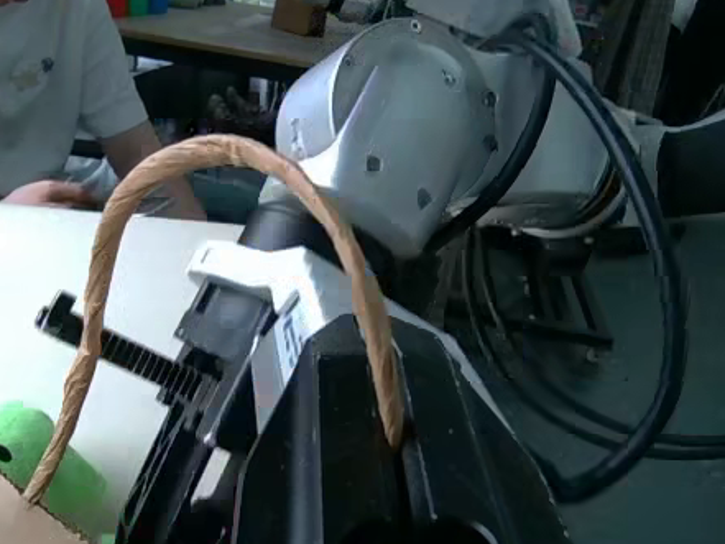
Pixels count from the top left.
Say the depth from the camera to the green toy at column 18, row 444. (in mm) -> It's about 246 mm away.
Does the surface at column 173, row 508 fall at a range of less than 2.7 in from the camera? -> No
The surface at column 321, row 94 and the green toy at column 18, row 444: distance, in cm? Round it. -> Looks like 18 cm.
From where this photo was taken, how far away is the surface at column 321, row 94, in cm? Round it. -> That's 19 cm.
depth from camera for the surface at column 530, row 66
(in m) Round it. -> Somewhere near 0.24 m.
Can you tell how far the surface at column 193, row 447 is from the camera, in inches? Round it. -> 6 in or so.
